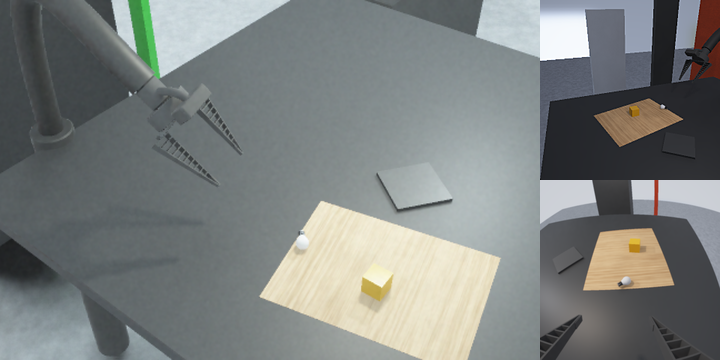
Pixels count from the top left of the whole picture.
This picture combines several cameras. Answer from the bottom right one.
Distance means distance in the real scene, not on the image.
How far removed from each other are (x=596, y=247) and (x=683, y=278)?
0.337 metres

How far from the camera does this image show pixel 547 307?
0.247 metres

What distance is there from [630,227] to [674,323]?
1.532 ft

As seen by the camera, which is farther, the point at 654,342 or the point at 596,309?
the point at 596,309

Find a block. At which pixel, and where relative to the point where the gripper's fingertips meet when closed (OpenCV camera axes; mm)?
(634,245), offset (33, -137, 247)

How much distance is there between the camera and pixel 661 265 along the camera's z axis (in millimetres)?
338

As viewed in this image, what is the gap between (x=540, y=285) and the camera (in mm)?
301

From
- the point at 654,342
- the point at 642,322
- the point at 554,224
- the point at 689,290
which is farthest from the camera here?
the point at 554,224

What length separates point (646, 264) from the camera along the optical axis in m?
0.343

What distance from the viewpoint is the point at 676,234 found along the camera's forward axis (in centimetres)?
46.7

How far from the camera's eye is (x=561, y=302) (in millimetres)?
261

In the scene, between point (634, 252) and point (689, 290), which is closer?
point (689, 290)

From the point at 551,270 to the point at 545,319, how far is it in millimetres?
202

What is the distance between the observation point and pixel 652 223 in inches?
21.63

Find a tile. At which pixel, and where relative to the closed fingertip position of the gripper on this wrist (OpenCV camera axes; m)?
[567,259], offset (-0.219, -0.095, 0.257)

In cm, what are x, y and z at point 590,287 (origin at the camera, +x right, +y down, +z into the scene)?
(-10.9, 5.0, 29.4)

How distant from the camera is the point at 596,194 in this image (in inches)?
49.15

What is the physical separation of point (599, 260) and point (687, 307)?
1.002ft

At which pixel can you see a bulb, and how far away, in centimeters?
(624,281), 28.1 centimeters

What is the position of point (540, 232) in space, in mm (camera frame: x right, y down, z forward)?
(-705, -301, 658)
